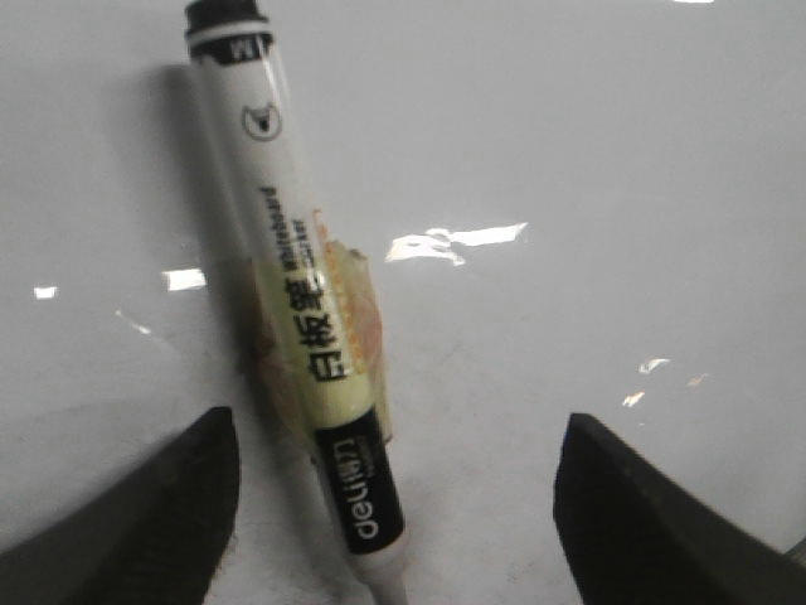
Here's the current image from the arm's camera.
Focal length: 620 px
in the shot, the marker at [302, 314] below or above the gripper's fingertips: above
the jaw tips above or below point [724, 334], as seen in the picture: below
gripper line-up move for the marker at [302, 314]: 1 in left and 1 in up
